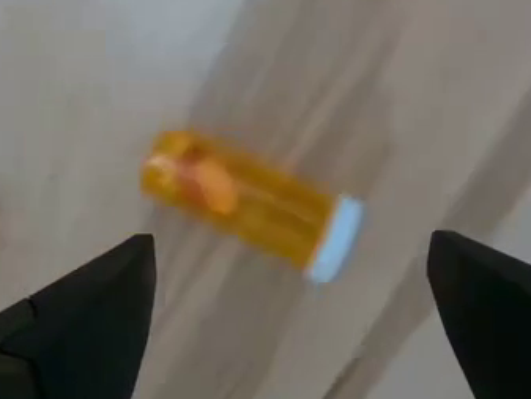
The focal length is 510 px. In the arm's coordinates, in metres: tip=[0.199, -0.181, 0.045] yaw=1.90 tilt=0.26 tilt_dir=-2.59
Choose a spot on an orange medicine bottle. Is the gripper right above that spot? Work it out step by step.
Orange medicine bottle: at (249, 202)
Going straight down, the gripper lands at: (289, 216)
Error right in the image ≈ -0.011 m
Error up in the image ≈ 0.004 m
Image right, in the arm's axes = (cos(yaw), sin(yaw)) = (cos(1.90), sin(1.90)) = (-0.323, 0.946)
Image up, in the arm's axes = (-sin(yaw), cos(yaw)) = (-0.946, -0.323)
Move = error right × image right + error up × image up = -0.011 × (-0.323, 0.946) + 0.004 × (-0.946, -0.323) = (0.000, -0.012) m
New position = tip + move = (0.199, -0.181) + (0.000, -0.012) = (0.199, -0.193) m
Length of the move = √(0.000² + (-0.012)²) = 0.012 m
Lined up (within 0.02 m)? 0.012 < 0.02, so yes
